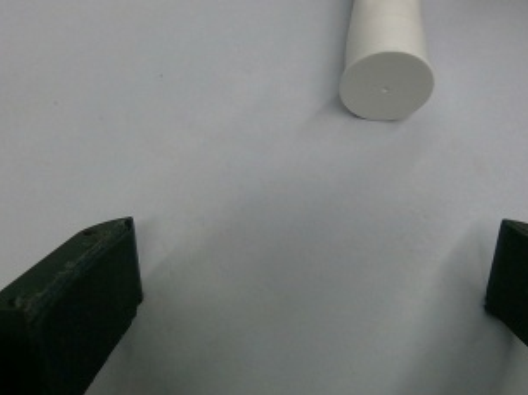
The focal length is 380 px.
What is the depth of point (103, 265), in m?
0.070
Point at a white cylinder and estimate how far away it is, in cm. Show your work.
Location: (386, 87)
Opposite edges: (347, 59), (426, 59)
Size in pixels = 426 − 347 = 79 px
Real size ≈ 2.2 cm
Distance = focal length × real size ÷ size in pixels = 380 × 2.2 ÷ 79 = 10.6 cm
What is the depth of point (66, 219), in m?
0.110
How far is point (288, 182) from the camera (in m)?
0.115
